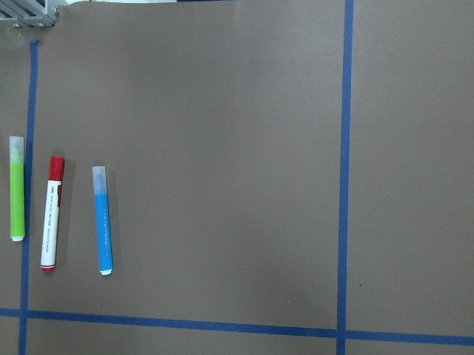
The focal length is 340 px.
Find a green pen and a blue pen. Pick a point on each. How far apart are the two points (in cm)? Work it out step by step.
Green pen: at (17, 142), depth ≈ 43.9 cm
Blue pen: at (104, 248), depth ≈ 41.7 cm
Difference across the image ≈ 17.9 cm
Depth difference = 43.9 - 41.7 = 2.2 cm
Total distance = √(difference across the image² + depth difference²) = √(17.9² + 2.2²) = 18.0 cm
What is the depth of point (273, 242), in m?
0.409
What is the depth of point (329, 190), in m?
0.405
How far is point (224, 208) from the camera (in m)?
0.416
